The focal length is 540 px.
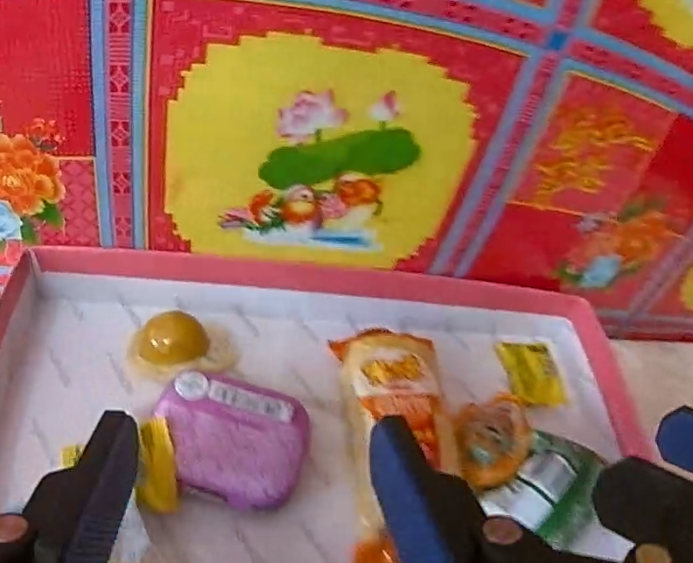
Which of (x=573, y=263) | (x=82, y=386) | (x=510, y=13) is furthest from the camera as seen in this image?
(x=573, y=263)

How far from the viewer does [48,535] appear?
0.067 metres

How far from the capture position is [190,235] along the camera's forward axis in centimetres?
20.9

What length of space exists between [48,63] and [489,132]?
0.158 metres

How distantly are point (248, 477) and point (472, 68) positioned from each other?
160 mm

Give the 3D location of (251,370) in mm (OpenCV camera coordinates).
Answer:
(-40, 38, 221)

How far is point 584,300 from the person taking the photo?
0.265m

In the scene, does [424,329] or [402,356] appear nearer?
[402,356]

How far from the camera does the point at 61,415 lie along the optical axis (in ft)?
0.596

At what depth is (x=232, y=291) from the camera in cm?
23.0

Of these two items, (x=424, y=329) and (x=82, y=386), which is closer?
(x=82, y=386)

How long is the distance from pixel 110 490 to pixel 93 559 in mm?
16

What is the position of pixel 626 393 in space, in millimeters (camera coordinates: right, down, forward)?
(137, 52, 230)

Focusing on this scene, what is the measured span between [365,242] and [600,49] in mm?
126

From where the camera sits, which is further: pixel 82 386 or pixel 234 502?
pixel 82 386

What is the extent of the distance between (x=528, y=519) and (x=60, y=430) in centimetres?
18.3

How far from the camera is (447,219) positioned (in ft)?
0.734

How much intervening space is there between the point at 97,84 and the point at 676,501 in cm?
20.0

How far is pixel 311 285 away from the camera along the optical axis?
236 millimetres

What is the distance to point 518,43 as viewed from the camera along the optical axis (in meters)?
0.166

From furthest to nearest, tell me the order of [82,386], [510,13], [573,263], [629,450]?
[573,263] > [629,450] > [82,386] > [510,13]

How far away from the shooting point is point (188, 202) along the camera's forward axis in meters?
0.197

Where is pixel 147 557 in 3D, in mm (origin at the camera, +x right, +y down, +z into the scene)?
(-58, 86, 142)
